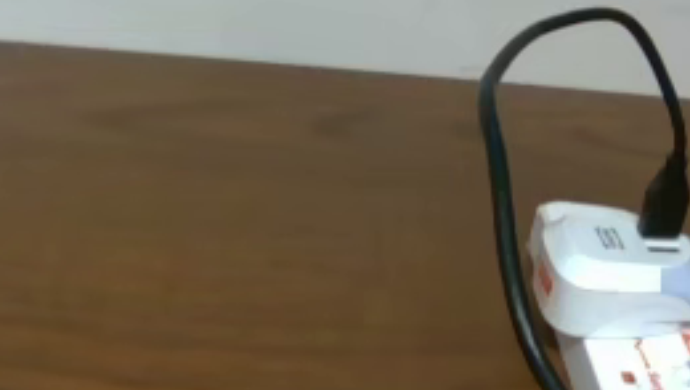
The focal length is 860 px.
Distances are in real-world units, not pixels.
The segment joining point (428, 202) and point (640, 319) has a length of 15.2cm.
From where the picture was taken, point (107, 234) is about 42.4cm away.
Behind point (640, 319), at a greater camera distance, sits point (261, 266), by 6.4cm.
